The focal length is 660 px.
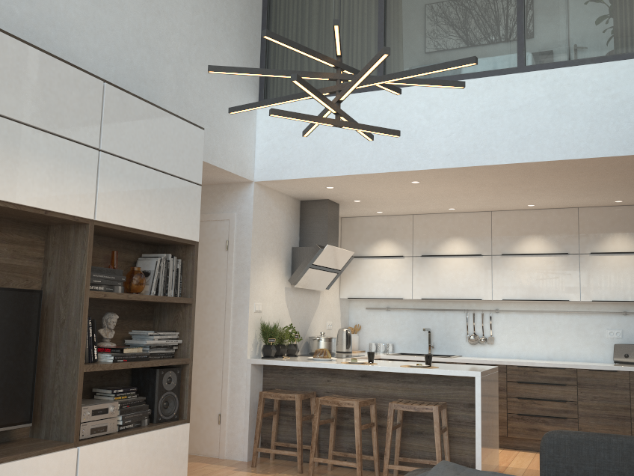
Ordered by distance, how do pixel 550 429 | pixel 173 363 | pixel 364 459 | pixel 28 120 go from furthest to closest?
pixel 550 429, pixel 364 459, pixel 173 363, pixel 28 120

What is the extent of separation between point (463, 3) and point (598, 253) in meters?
2.88

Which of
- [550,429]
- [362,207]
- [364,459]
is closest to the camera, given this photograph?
[364,459]

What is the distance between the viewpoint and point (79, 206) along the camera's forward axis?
348 cm

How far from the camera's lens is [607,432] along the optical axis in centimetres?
613

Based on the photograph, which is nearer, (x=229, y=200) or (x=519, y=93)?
(x=519, y=93)

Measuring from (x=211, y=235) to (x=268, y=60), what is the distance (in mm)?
1675

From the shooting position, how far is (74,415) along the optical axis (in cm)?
344

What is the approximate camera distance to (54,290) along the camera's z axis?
11.8ft

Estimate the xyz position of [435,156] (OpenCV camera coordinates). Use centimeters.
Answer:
(94, -65, 524)

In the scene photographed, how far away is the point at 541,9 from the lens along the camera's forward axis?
5.09 m

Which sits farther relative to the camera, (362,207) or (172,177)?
(362,207)

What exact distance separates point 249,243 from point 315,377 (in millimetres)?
1293

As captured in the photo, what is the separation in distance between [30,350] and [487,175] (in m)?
3.66

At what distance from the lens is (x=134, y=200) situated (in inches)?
153

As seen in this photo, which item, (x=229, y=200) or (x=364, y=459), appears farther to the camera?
(x=229, y=200)

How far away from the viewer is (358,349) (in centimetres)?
782

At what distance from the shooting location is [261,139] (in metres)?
5.92

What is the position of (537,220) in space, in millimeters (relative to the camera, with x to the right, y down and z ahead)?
(2279, -182, 6876)

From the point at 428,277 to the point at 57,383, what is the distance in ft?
15.0

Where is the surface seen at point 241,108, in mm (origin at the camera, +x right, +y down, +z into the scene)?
(-350, -598, 3051)

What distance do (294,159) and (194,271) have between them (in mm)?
1707

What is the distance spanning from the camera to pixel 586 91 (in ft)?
15.9
